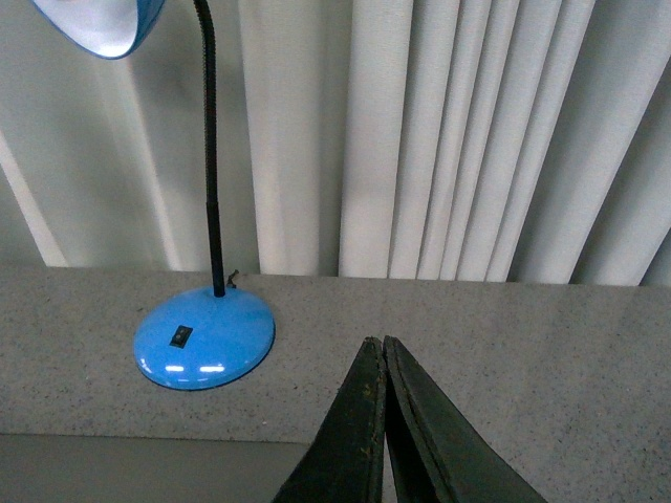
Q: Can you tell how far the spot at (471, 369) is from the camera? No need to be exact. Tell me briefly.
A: About 41cm.
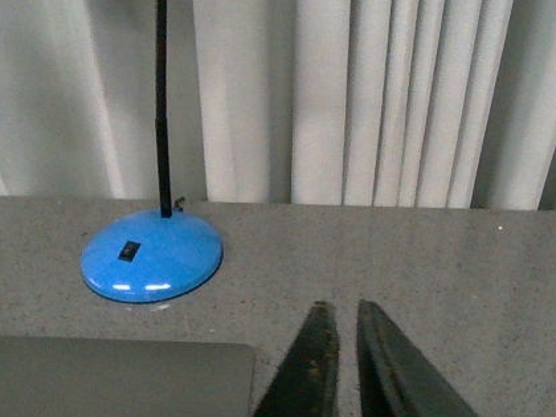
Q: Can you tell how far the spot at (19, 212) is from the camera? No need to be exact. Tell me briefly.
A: About 62cm.
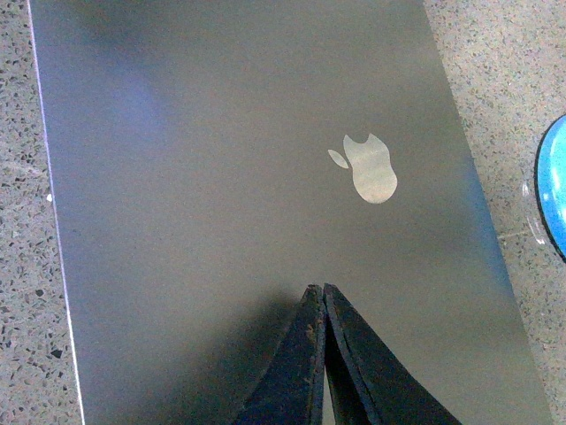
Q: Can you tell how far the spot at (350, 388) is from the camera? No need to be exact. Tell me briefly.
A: About 7cm.
